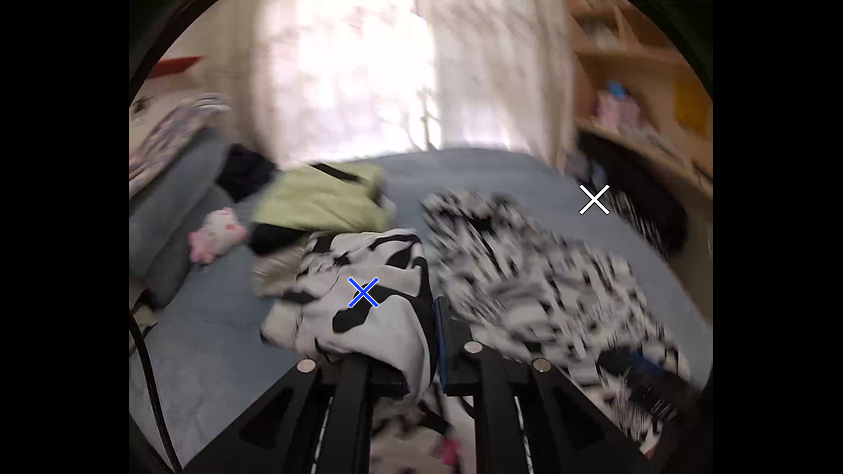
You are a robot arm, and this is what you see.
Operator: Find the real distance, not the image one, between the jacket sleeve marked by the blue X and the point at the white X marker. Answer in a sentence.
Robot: The segment joining the jacket sleeve marked by the blue X and the point at the white X marker has a length of 84.3 cm.
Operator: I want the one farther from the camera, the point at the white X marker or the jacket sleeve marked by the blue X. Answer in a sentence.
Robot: Ranking the point at the white X marker and the jacket sleeve marked by the blue X by depth, the farther comes out as the point at the white X marker.
